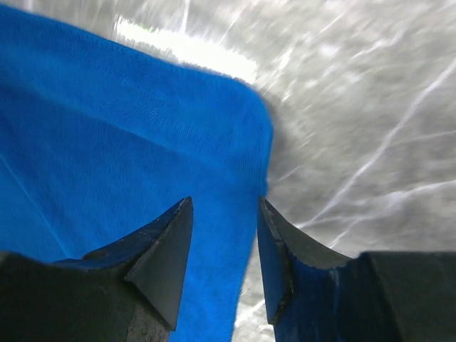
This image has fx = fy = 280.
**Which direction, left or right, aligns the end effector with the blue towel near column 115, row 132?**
left

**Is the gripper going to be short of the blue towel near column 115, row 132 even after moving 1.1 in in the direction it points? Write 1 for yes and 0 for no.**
1

